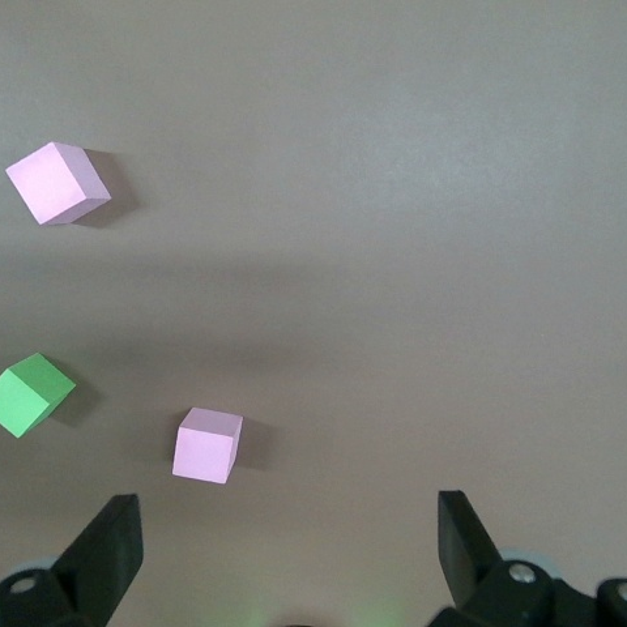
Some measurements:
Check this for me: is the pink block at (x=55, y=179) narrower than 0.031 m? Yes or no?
no
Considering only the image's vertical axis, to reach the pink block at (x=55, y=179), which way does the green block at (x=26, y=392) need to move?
up
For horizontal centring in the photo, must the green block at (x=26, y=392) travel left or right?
right
